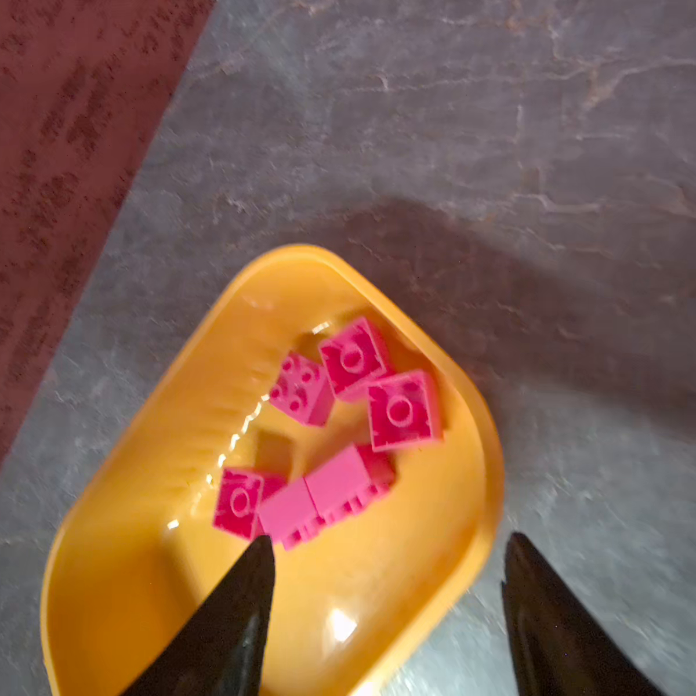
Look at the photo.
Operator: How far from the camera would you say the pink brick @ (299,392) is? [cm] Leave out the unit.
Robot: 21.8
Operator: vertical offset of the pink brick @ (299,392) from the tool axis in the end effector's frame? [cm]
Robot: 3.6 down
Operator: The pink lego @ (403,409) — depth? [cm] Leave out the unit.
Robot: 19.0
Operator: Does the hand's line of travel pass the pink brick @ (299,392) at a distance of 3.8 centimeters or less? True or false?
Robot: False
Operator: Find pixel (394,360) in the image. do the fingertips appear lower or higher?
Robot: Lower
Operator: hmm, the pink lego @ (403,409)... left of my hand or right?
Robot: right
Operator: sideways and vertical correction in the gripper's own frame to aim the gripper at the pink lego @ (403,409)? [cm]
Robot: 1.2 right, then 2.7 down
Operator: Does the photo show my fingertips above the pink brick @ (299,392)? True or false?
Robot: False
